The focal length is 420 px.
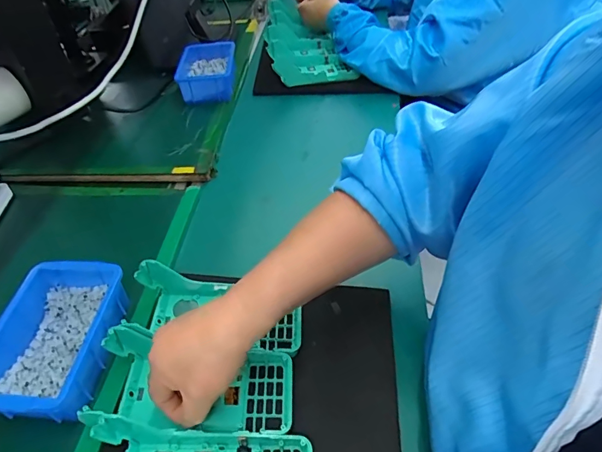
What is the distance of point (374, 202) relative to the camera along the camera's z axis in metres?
0.344

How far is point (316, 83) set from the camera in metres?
0.797

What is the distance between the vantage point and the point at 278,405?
1.246ft

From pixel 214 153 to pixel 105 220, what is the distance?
18.9 centimetres

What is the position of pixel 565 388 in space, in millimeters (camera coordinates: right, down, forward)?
(124, 77, 209)

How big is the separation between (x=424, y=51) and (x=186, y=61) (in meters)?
0.432

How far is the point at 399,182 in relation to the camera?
0.348 meters

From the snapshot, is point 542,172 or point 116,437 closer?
point 542,172

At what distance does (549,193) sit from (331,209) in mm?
158

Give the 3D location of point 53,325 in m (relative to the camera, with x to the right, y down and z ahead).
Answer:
(-0.256, 0.103, 0.419)

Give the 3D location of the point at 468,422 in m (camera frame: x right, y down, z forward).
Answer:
(0.106, 0.126, 0.279)

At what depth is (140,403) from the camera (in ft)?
1.228

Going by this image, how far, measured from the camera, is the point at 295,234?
0.357m

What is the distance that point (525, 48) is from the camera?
77.1 cm

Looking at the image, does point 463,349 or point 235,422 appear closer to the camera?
point 463,349

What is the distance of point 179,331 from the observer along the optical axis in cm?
32.3

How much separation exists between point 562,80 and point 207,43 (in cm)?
73.9

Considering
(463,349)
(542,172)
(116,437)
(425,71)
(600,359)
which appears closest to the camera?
(600,359)

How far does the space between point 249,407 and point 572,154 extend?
311mm

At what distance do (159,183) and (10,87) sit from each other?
29.2 centimetres

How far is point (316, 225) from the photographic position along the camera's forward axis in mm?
353

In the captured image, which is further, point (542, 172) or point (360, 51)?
point (360, 51)

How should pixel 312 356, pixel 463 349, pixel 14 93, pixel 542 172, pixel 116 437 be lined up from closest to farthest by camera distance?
pixel 542 172 → pixel 463 349 → pixel 116 437 → pixel 312 356 → pixel 14 93
